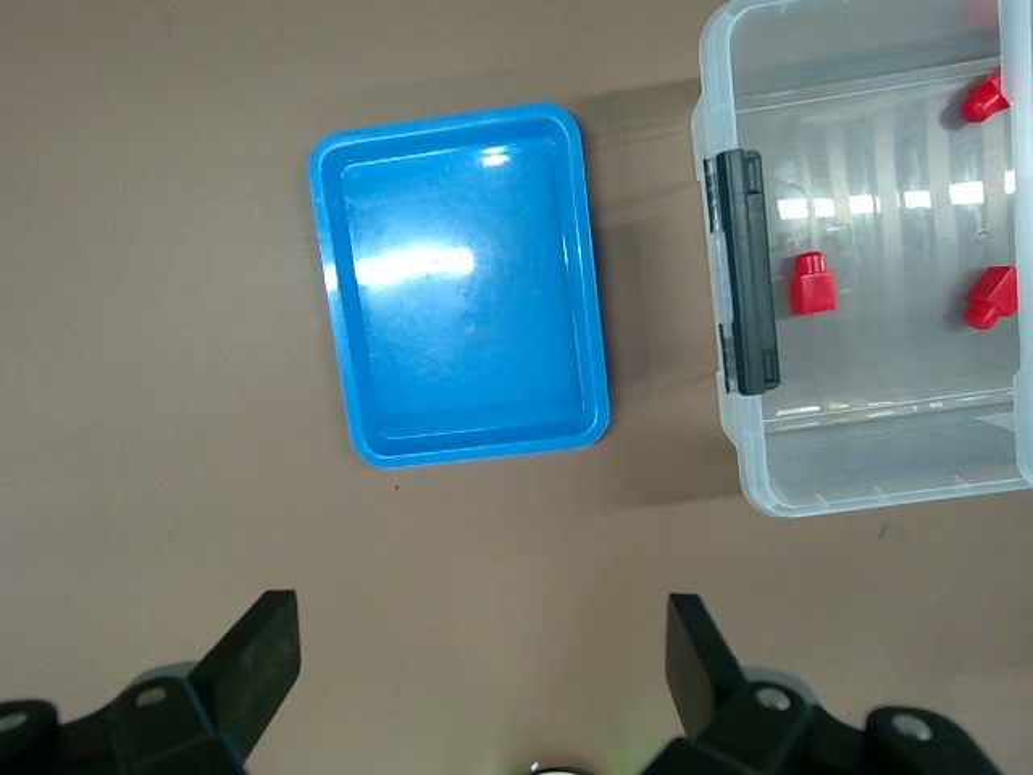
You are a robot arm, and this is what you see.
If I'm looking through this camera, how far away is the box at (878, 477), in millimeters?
Approximately 524 mm.

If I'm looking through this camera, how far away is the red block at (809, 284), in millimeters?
Approximately 587 mm.

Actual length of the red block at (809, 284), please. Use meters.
Approximately 0.058 m.

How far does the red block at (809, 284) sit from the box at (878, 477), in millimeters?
Approximately 187 mm.

